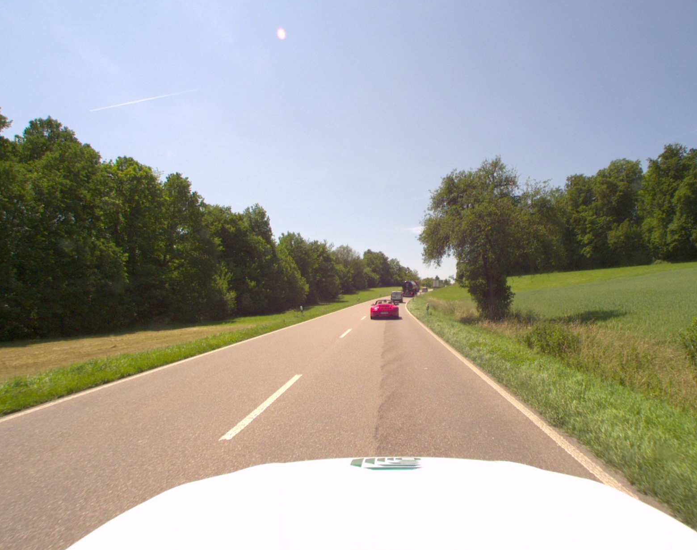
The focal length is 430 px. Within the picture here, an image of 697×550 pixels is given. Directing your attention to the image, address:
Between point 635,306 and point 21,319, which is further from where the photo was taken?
point 21,319

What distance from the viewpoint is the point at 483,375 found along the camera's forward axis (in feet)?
25.9

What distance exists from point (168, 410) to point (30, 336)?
39888 millimetres

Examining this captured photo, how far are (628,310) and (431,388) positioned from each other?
79.4ft

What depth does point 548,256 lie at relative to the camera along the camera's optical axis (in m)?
28.4

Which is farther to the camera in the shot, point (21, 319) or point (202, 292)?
point (202, 292)

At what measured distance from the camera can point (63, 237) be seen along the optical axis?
42730 mm

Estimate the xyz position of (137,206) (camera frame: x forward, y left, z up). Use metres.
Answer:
(52.11, 23.87, 7.73)

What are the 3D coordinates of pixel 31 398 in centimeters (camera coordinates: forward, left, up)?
(720, 499, -194)

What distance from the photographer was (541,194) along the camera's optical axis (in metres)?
27.8

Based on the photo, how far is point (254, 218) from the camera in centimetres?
8192

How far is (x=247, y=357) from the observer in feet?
37.8

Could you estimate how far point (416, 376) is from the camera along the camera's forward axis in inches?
313

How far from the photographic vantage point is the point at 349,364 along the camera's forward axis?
9.68 metres

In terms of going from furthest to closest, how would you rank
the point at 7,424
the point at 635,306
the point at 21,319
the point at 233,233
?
the point at 233,233
the point at 21,319
the point at 635,306
the point at 7,424

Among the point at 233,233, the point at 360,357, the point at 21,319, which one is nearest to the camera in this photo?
the point at 360,357

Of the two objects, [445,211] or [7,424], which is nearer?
[7,424]

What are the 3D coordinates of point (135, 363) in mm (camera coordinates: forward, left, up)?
(10397, 4898, -2040)

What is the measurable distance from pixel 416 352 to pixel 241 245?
6864 centimetres

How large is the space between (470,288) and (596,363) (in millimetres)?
18078

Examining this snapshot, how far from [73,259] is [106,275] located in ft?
12.5

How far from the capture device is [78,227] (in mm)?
42400

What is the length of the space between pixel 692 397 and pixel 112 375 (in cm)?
1123
